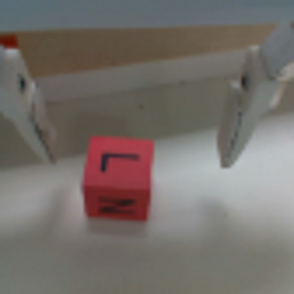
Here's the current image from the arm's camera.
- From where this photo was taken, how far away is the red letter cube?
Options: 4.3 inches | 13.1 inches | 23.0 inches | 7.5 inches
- 7.5 inches
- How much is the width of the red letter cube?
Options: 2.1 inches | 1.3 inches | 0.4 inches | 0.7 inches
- 1.3 inches
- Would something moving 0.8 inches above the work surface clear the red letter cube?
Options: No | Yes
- No
